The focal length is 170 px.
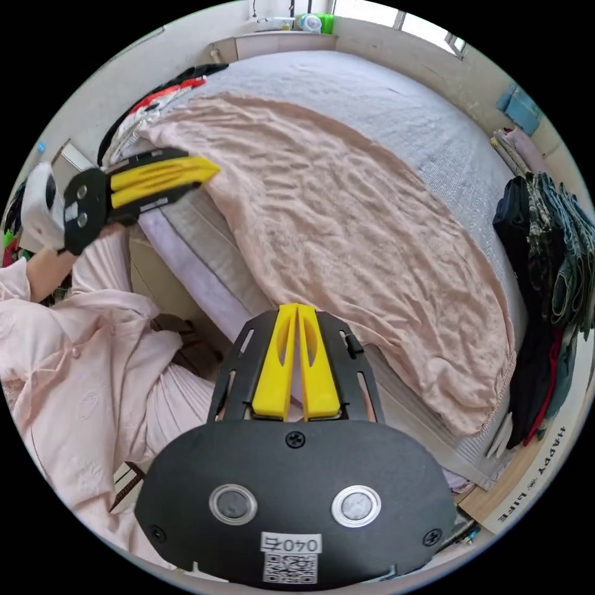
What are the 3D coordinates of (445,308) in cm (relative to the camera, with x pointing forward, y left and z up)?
(17.9, -19.3, -0.7)

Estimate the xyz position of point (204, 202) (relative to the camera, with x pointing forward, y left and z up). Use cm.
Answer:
(20.8, 13.7, 14.8)

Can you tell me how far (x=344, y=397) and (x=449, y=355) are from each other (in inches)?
8.74

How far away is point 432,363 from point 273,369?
0.215m

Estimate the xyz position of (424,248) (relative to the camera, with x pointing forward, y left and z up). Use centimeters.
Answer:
(18.8, -16.8, 7.2)

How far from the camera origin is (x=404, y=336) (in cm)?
18.0

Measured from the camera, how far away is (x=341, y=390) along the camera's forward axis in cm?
6.4

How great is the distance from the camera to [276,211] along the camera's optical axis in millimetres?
194

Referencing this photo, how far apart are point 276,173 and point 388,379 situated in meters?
0.311

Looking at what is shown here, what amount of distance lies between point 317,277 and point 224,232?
0.442ft

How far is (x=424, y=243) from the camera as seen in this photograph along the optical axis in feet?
0.619

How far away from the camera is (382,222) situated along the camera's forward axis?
0.195 m

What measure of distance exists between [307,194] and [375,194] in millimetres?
97

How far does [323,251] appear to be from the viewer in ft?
0.627

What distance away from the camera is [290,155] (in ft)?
0.661

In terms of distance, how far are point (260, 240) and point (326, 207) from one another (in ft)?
0.301

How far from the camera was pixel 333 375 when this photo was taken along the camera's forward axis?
7.1 cm

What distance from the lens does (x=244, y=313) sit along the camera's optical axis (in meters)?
0.202
